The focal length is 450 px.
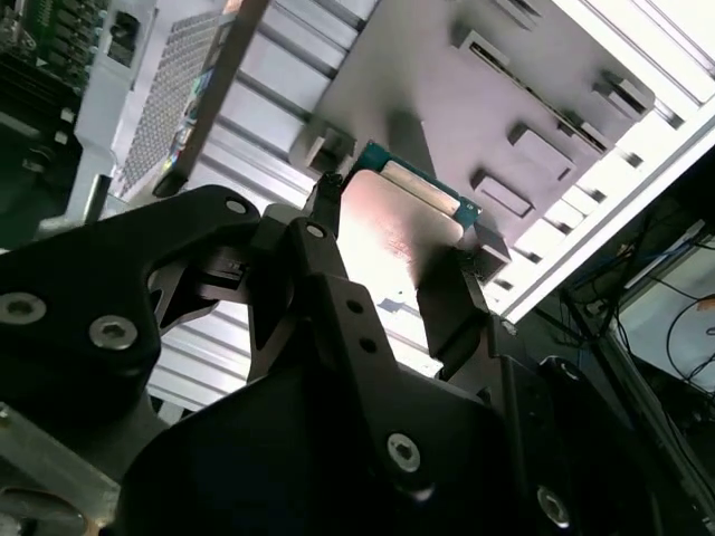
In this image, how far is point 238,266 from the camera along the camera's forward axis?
4.11 inches

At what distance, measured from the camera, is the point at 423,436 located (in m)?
0.067

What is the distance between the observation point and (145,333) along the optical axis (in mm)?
66

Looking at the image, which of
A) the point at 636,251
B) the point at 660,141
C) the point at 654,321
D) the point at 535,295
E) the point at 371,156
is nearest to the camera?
the point at 371,156

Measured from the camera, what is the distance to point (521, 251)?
1.416ft

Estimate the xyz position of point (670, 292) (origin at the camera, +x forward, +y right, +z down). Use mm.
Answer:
(1308, 940, 78)

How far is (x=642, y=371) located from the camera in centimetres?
163.5

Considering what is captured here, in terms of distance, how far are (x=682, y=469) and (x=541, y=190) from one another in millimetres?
1003

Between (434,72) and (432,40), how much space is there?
2.2 cm

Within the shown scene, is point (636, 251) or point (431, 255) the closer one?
point (431, 255)

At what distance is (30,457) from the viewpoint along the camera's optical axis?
5.9cm

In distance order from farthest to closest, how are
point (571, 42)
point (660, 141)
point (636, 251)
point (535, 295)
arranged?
point (636, 251) > point (535, 295) > point (660, 141) > point (571, 42)

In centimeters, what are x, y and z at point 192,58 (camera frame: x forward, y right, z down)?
(25.5, -9.4, -12.0)

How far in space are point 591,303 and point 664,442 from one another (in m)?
0.465

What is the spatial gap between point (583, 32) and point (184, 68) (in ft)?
0.898

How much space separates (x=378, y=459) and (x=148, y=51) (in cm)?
18.9

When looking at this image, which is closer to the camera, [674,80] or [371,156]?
[371,156]

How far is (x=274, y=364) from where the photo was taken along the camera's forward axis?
0.093 m

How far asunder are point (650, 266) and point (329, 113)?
3.722 ft

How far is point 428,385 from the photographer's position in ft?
0.279

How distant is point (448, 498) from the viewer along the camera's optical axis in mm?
64

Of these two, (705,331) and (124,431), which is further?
(705,331)

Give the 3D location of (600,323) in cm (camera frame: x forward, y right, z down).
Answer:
(119.1, 66.2, 15.6)
